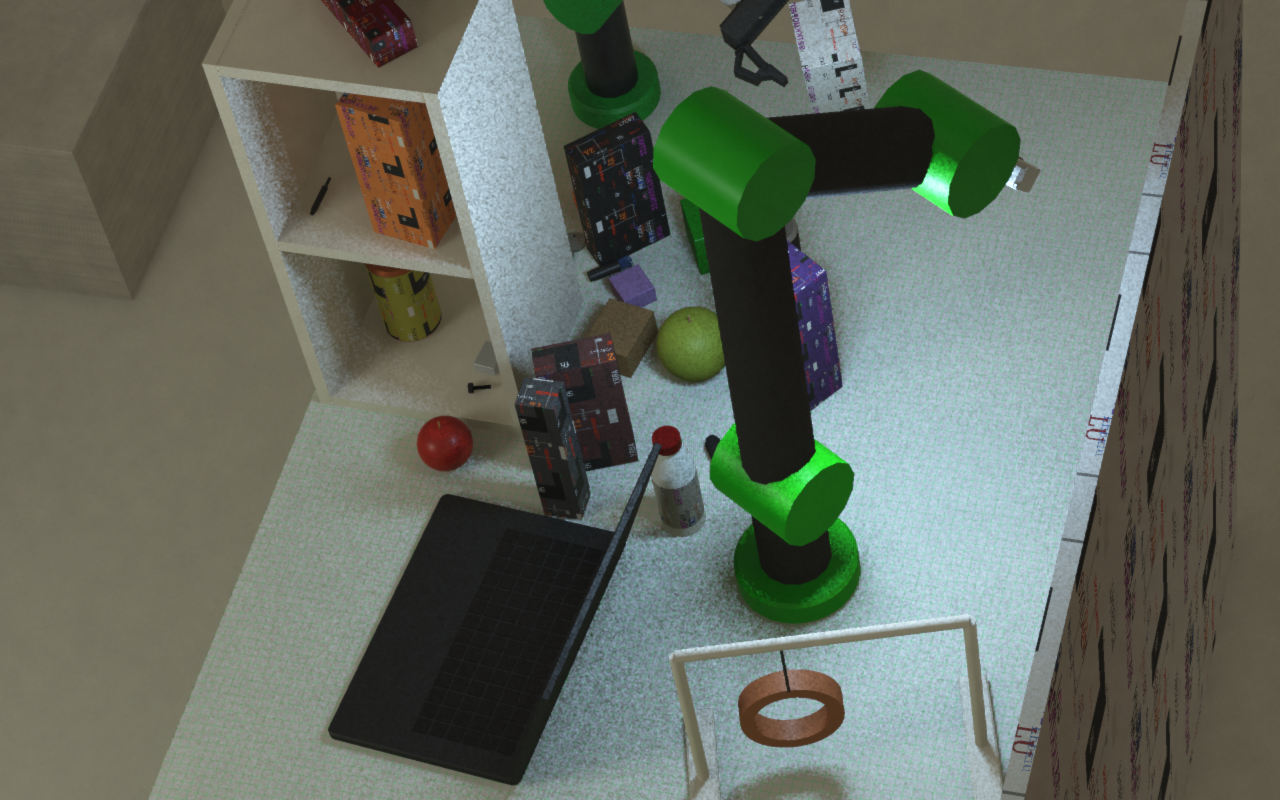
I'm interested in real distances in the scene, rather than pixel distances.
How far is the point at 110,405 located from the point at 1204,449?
1.768 metres

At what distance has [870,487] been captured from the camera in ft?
11.403

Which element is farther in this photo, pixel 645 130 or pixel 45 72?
pixel 45 72

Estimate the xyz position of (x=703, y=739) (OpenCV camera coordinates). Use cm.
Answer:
(6.4, 34.3, 329.7)

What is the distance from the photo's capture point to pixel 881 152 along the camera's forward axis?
9.709ft

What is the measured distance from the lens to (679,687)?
10.276 feet

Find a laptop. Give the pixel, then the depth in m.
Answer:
[481, 636], 3.411 m

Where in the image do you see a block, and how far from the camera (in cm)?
[486, 360], 361.9 cm

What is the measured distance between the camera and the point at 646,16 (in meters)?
5.221

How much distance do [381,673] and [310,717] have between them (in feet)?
0.284

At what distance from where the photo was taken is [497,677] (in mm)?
3376

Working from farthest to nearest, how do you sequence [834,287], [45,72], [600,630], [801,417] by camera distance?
[45,72]
[834,287]
[600,630]
[801,417]

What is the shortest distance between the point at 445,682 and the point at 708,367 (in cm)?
46.2

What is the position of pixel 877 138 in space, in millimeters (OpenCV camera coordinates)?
(216, -237, 2958)

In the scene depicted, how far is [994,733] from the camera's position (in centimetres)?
325.6

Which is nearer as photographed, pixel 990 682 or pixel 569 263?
pixel 990 682

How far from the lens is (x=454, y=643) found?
341.0 centimetres

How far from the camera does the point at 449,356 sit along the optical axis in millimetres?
3646

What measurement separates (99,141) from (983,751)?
206.9cm
